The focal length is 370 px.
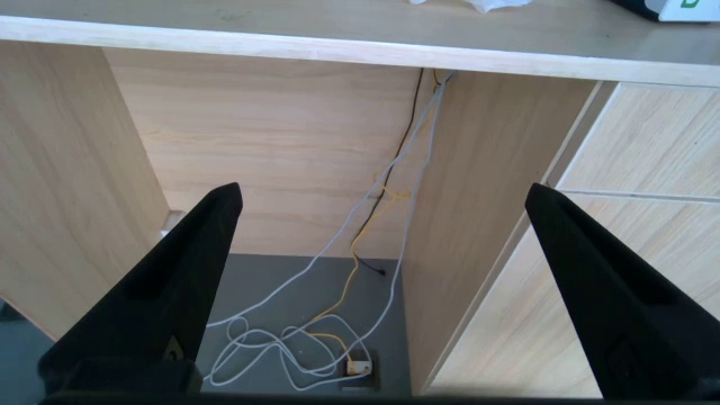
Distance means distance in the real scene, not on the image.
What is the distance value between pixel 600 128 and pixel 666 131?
0.191 ft

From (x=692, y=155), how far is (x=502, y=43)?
8.90 inches

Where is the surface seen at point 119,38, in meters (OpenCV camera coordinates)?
(-0.177, -0.123, 0.280)

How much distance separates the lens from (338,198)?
1146 mm

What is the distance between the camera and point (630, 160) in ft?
1.220

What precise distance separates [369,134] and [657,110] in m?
0.695

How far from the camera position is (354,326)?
118.9 centimetres

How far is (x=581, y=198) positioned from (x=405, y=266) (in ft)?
2.898

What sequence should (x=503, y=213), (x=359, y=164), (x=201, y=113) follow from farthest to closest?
(x=359, y=164), (x=201, y=113), (x=503, y=213)

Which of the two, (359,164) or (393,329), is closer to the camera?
(359,164)

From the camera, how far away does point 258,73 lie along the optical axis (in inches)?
34.06

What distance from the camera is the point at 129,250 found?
98.0 centimetres

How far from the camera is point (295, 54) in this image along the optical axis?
28.3 centimetres

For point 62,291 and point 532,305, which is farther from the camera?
point 62,291

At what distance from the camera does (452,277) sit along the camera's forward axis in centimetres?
75.0

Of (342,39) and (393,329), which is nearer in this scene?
(342,39)

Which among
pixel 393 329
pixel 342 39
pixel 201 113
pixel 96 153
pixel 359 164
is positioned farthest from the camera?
pixel 393 329

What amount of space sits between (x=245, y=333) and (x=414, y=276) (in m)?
0.536

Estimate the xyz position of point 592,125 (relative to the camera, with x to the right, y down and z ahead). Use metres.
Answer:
(0.203, -0.073, 0.346)

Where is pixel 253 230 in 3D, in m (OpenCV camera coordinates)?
(-0.359, 0.074, 1.260)

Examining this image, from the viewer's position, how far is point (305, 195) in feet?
3.729

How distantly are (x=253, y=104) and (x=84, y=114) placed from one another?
34.2 centimetres

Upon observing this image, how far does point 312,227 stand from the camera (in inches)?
48.96
